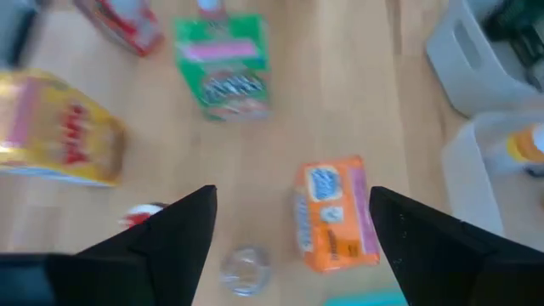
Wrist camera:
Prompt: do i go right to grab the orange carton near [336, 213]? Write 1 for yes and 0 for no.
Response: 1

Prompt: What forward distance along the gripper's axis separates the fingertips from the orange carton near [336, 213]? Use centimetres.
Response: approximately 5.2 centimetres

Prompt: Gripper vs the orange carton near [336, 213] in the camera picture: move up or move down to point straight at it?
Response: down

